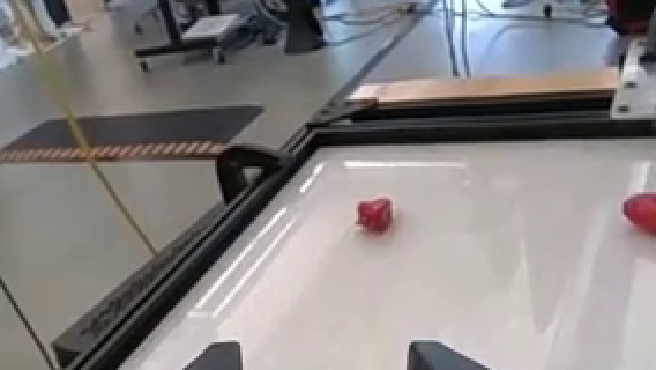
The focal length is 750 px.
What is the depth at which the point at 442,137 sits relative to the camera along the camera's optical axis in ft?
2.534

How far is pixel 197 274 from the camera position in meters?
0.631

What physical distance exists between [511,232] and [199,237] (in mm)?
269

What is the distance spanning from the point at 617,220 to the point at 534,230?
2.29 inches

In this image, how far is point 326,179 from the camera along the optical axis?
750 mm

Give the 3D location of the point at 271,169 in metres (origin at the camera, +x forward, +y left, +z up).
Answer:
(0.771, 0.060, 0.014)

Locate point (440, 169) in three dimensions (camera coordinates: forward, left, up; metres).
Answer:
(0.713, -0.102, 0.012)

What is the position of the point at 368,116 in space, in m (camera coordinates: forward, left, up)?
(0.879, -0.044, 0.076)

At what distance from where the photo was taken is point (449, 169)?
709 millimetres

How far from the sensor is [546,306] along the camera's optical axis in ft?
1.627

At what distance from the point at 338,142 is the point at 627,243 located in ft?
1.157

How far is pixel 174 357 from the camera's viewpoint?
53.1 cm

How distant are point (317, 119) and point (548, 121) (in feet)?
0.837

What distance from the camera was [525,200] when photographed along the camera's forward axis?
24.76 inches

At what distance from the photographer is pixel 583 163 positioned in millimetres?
666

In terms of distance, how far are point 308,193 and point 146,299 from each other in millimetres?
204

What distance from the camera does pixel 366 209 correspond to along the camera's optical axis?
0.628 meters

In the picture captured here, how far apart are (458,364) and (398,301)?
0.444 meters
